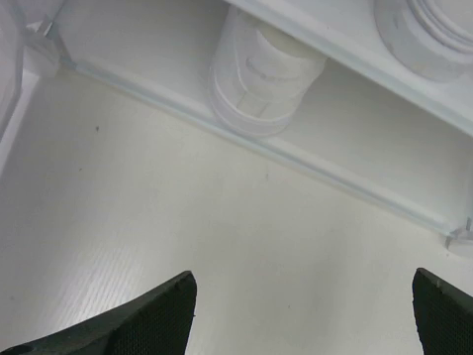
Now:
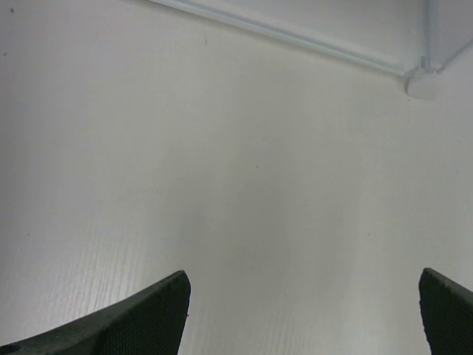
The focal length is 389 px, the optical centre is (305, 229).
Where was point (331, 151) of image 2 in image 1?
[363, 300]
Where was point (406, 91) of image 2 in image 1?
[446, 247]
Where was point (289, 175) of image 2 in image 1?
[318, 320]
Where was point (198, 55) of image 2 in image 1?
[256, 190]
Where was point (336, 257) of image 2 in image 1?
out of view
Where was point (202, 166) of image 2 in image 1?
[237, 301]
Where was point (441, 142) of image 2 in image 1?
hidden
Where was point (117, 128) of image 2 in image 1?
[165, 255]
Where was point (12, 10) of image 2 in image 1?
[97, 132]
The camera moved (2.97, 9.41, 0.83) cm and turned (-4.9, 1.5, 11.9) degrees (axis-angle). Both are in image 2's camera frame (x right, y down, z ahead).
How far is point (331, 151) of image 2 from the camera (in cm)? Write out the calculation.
In image 1: (363, 300)
Lens distortion: small
With the camera's turn undone = (363, 300) rotated by (4.9, -1.5, -11.9) degrees = (362, 254)
Shift in y = 254 − 151 = 103 px
Pixels from centre = 254 − 229 = 25 px
Depth = (focal length × move down − pixels from centre × move ahead) / shift = (389 × 9.41 − 25 × 0.83) / 103 = (3660.49 − 20.75) / 103 = 3639.74 / 103 = 35.3 cm
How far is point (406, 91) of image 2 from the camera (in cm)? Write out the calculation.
In image 1: (446, 247)
Lens distortion: small
With the camera's turn undone = (446, 247) rotated by (4.9, -1.5, -11.9) degrees = (432, 186)
Shift in y = 186 − 91 = 95 px
Pixels from centre = 186 − 229 = -43 px
Depth = (focal length × move down − pixels from centre × move ahead) / shift = (389 × 9.41 − (-43) × 0.83) / 95 = (3660.49 − (-35.69)) / 95 = 3696.18 / 95 = 38.9 cm
